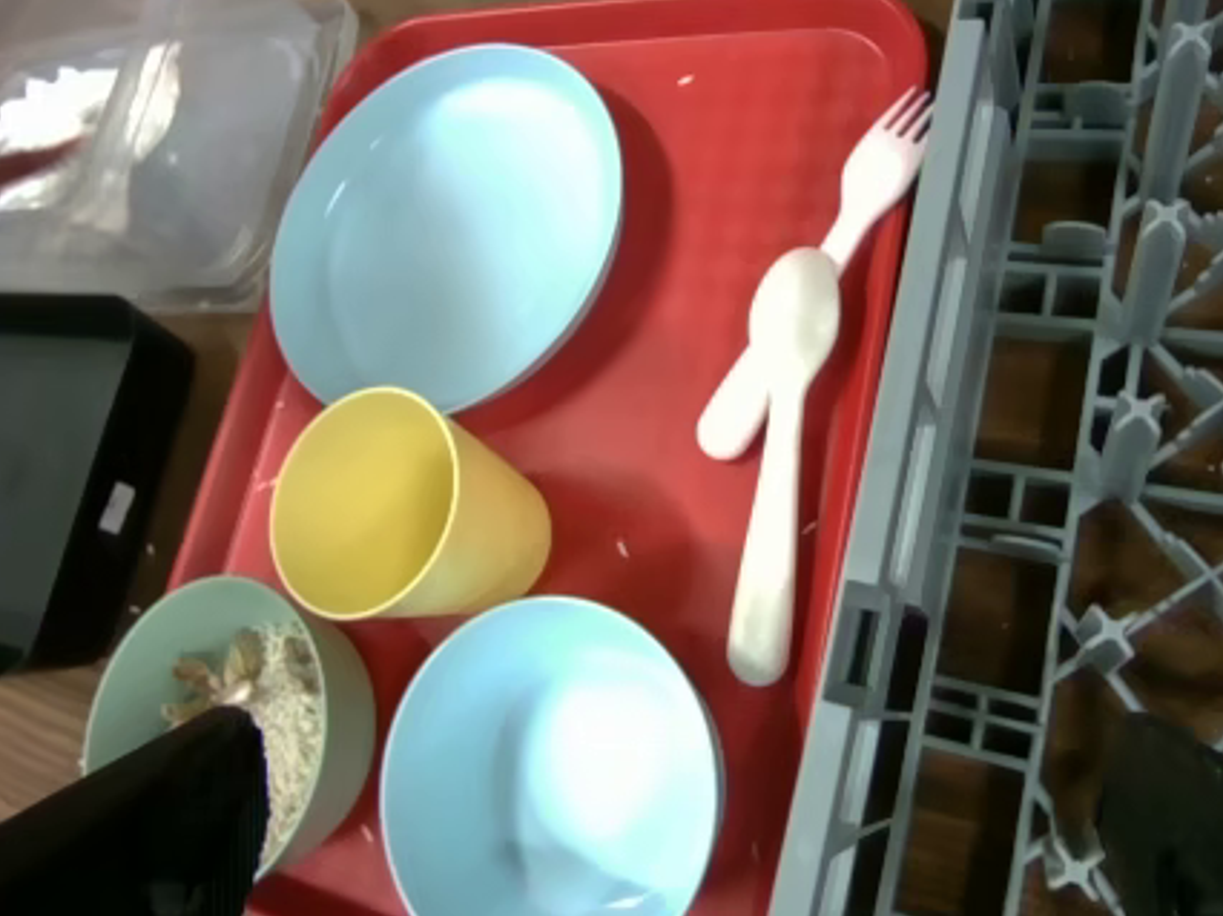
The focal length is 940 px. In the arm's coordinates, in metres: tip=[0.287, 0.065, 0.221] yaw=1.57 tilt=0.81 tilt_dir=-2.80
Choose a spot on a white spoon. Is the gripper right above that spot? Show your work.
White spoon: at (776, 509)
Where the gripper would land: (911, 738)
Error right in the picture ≈ -0.042 m
Error up in the picture ≈ 0.076 m
Picture right, in the arm's axes = (cos(yaw), sin(yaw)) = (cos(1.57), sin(1.57)) = (0.001, 1.000)
Picture up, in the arm's axes = (-sin(yaw), cos(yaw)) = (-1.000, 0.001)
Move = error right × picture right + error up × picture up = -0.042 × (0.001, 1.000) + 0.076 × (-1.000, 0.001) = (-0.076, -0.042) m
New position = tip + move = (0.287, 0.065) + (-0.076, -0.042) = (0.211, 0.023) m
Distance to move = √((-0.076)² + (-0.042)²) = 0.087 m
Lined up (within 0.02 m)? 0.087 ≥ 0.02, so no
